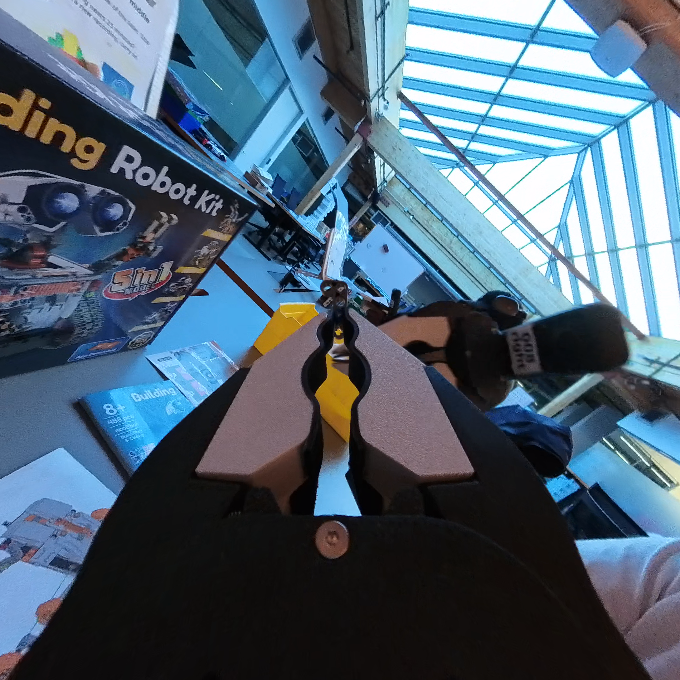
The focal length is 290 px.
Answer this for the image: the spot at pixel (x=637, y=473) closer to the camera than the spot at pixel (x=285, y=335)? Yes or no?

no

Tell me how far into the scene the spot at pixel (x=333, y=610) sits, measured from the camera.

4.3 cm

Is the spot at pixel (x=86, y=445) more than 50 cm from where the picture was taken? Yes or no?

no

